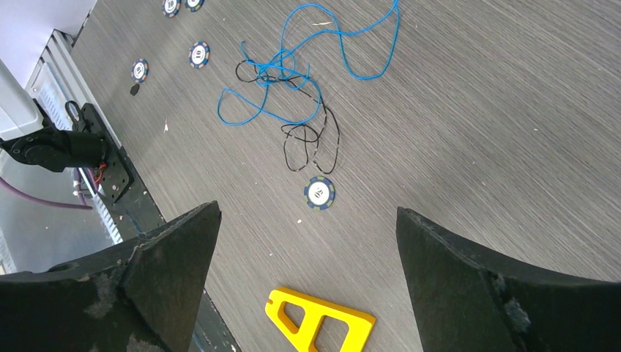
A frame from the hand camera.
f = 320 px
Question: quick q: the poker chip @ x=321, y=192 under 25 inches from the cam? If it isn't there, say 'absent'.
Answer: Yes

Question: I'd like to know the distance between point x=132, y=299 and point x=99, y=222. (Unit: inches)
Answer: Somewhere around 24.0 inches.

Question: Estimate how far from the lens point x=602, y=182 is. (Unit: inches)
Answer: Somewhere near 10.3 inches.

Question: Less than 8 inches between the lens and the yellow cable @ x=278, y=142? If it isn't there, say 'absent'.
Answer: absent

